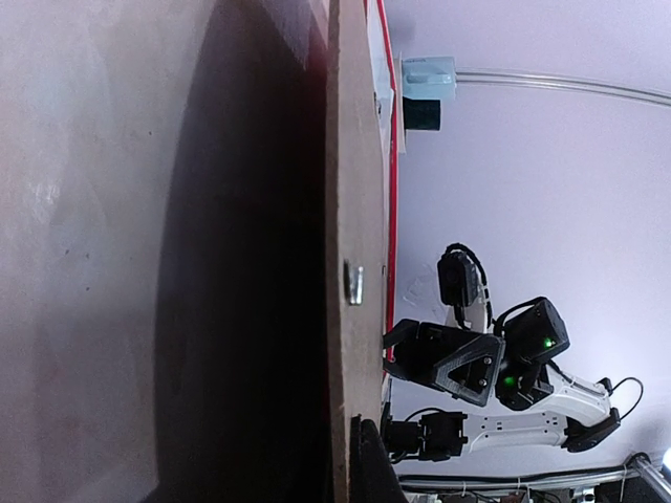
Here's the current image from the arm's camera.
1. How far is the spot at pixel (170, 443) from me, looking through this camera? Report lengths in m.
0.072 m
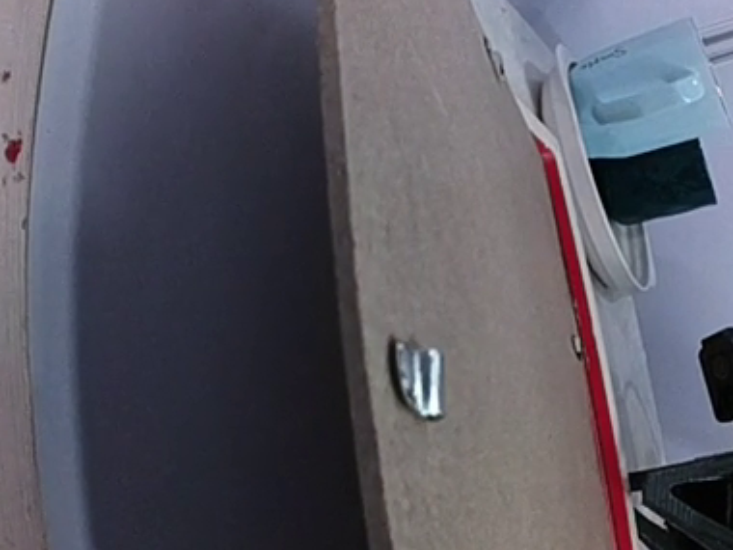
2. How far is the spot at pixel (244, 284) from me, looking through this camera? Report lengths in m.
0.158 m
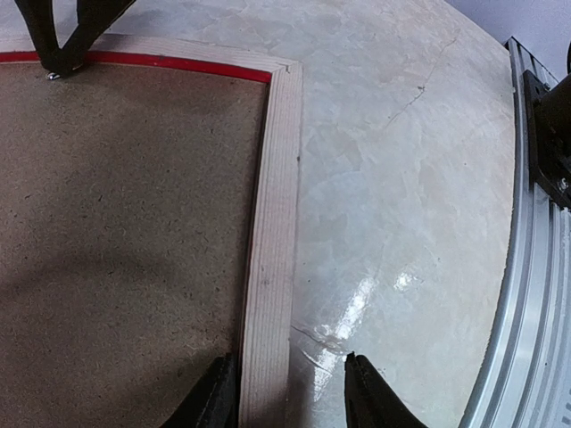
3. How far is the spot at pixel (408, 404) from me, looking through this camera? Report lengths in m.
0.112 m
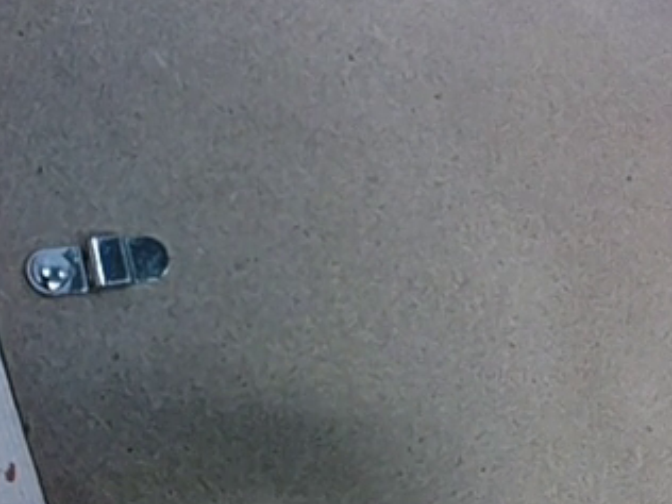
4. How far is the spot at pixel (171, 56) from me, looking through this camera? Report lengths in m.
0.142 m
